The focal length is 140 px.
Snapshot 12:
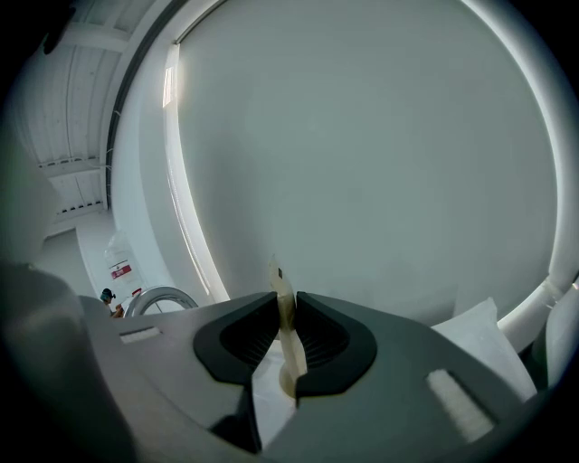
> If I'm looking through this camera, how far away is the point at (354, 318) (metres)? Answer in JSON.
{"result_m": 0.064}
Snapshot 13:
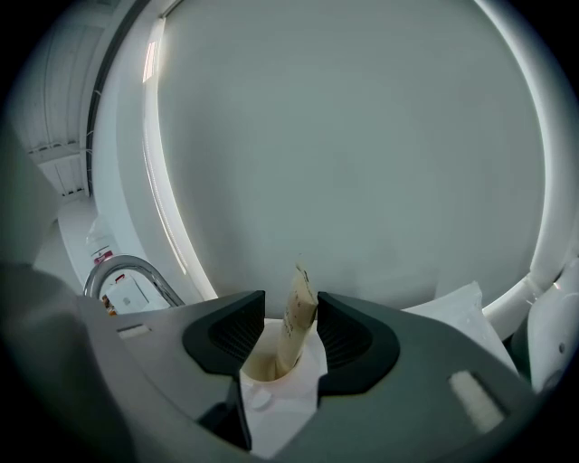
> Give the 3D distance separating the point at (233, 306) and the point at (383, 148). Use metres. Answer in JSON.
{"result_m": 0.311}
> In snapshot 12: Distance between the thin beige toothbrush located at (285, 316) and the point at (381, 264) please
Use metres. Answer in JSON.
{"result_m": 0.269}
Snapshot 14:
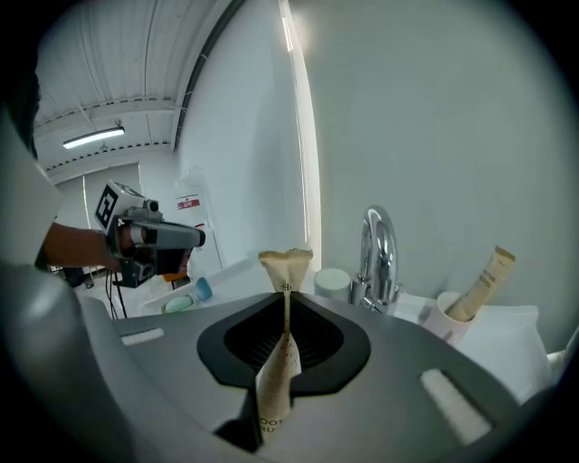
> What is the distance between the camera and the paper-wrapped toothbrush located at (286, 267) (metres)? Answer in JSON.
{"result_m": 0.116}
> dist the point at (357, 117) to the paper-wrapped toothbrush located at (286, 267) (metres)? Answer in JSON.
{"result_m": 0.494}
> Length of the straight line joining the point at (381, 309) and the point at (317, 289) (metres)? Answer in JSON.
{"result_m": 0.134}
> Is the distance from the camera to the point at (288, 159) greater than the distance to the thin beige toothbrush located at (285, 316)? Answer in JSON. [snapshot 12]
{"result": true}
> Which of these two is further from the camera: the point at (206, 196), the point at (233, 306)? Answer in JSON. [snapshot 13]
{"result": "point at (206, 196)"}
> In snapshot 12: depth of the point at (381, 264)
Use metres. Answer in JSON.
{"result_m": 0.267}
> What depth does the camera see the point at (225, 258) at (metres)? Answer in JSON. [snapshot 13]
{"result_m": 0.405}
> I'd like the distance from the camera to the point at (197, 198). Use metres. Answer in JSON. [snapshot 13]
{"result_m": 0.360}
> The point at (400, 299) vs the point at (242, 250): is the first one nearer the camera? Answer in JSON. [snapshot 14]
{"result": true}
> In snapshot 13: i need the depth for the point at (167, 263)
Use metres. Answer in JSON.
{"result_m": 0.367}
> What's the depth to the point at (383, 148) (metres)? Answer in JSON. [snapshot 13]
{"result_m": 0.204}
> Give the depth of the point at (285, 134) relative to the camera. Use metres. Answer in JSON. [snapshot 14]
{"result_m": 0.400}
